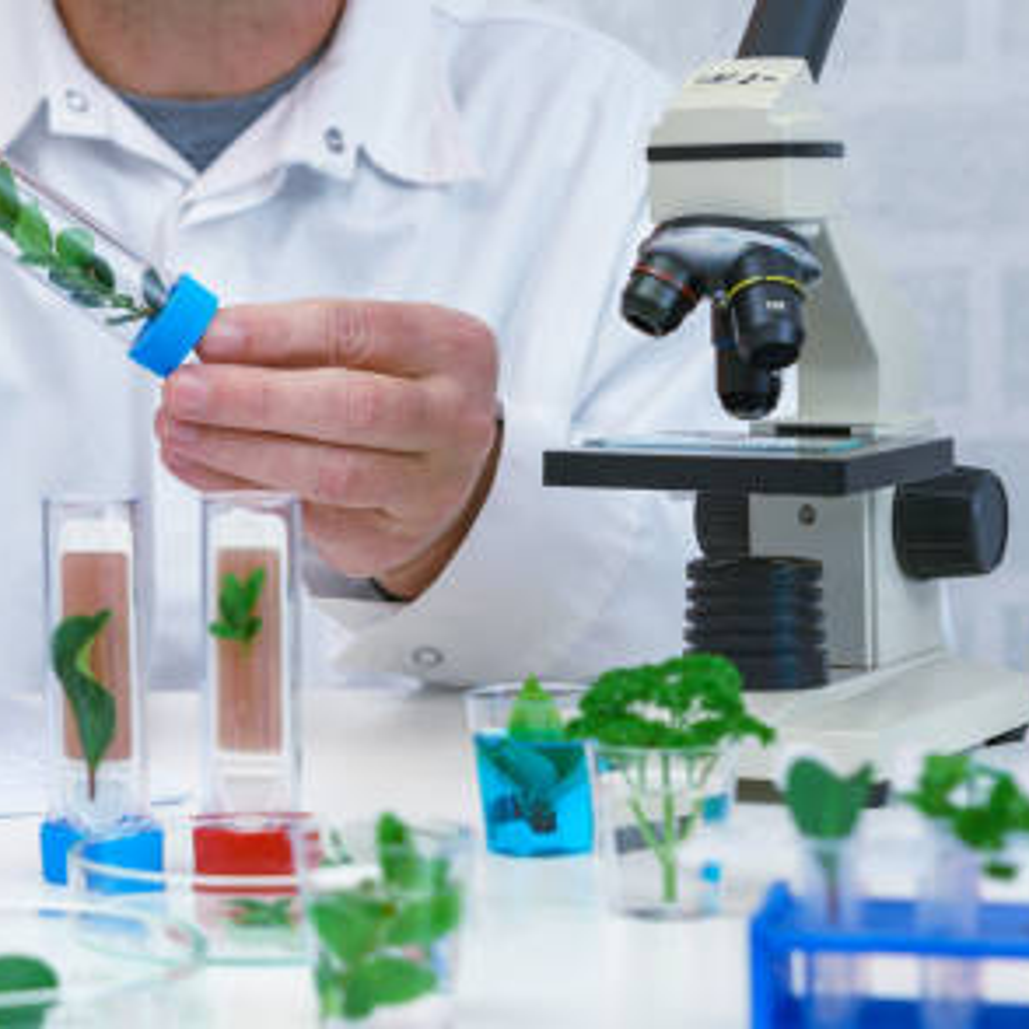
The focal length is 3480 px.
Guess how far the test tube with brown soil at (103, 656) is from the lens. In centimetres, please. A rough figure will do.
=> That's 90 cm.
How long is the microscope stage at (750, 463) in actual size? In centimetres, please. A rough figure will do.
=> That's around 12 cm.
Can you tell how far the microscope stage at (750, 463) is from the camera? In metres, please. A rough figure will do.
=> Around 0.99 m.
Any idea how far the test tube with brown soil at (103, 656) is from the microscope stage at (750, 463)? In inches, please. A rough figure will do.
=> Roughly 8 in.
